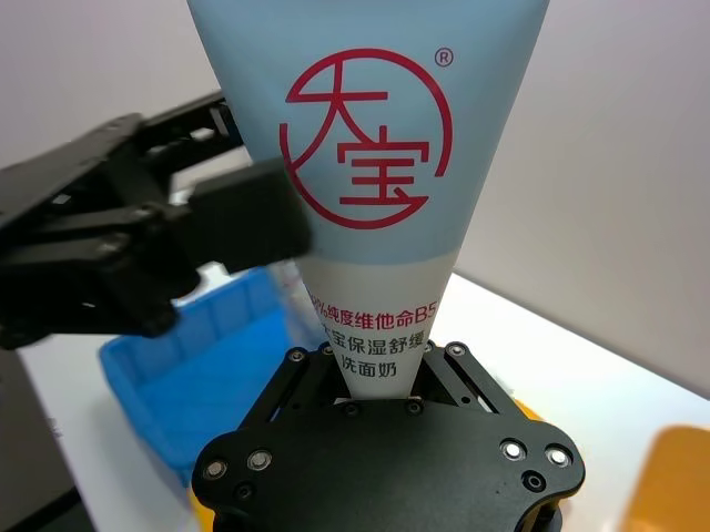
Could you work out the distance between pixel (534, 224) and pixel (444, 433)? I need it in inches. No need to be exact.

They're about 18 inches apart.

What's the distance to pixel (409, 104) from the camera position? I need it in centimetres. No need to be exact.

9 centimetres or so.

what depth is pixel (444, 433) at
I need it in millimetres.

That's 120 millimetres.

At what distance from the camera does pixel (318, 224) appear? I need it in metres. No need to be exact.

The camera is 0.11 metres from pixel (318, 224).

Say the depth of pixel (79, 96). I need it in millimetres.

About 730 millimetres.

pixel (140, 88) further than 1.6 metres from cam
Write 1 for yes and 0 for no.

0

